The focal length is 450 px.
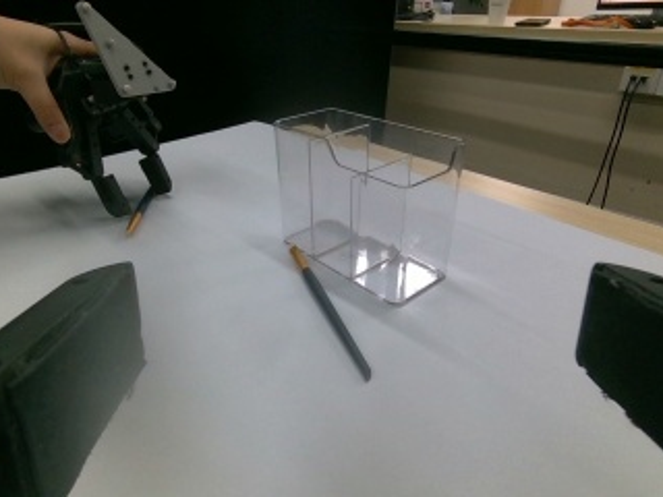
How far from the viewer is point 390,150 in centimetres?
33.0

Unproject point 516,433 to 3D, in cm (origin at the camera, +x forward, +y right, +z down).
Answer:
(21.7, 8.8, 8.8)

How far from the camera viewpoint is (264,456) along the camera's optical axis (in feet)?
0.675

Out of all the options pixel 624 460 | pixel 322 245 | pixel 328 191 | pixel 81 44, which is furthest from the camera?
pixel 81 44

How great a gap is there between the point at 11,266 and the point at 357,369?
0.296 meters

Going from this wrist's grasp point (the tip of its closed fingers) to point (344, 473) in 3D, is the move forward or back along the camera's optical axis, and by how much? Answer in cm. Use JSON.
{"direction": "forward", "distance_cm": 8.6}

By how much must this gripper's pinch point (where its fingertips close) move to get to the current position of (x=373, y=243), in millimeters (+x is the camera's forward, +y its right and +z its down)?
(178, 22, -10)

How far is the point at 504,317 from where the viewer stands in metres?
0.292

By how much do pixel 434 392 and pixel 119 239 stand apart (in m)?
0.295

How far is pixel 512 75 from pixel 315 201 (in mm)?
1373

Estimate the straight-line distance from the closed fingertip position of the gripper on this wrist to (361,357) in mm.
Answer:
152

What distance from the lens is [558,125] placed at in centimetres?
140.6

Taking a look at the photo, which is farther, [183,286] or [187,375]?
[183,286]

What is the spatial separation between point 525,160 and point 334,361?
146.5cm

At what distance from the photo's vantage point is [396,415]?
0.226 metres

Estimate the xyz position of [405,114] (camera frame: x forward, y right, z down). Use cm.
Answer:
(179.1, 29.0, -53.0)

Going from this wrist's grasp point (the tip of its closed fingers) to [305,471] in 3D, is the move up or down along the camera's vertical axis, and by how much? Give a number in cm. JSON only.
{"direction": "down", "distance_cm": 9.3}

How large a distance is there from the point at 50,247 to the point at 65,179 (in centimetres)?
17.6

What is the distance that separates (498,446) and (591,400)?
0.202ft

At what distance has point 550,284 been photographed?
1.058 feet

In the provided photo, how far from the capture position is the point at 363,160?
34.9 centimetres

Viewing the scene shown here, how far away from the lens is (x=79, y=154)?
15.02 inches

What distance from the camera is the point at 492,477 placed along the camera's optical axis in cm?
19.7

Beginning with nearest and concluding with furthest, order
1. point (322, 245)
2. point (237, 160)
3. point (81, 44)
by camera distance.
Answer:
1. point (322, 245)
2. point (81, 44)
3. point (237, 160)

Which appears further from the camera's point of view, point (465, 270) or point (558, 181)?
point (558, 181)

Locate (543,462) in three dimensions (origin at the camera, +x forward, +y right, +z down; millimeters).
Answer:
(203, 95, 96)
